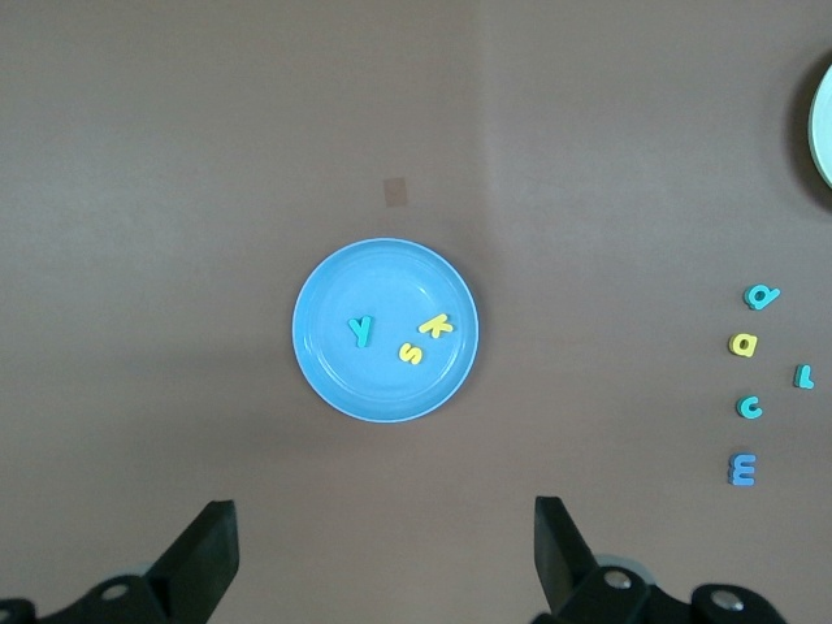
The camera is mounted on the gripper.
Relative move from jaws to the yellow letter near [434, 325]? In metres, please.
0.026 to the right, 0.020 up, 0.386 forward
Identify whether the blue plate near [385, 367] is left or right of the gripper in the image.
left
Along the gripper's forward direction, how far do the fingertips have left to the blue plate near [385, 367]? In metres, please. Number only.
0.390
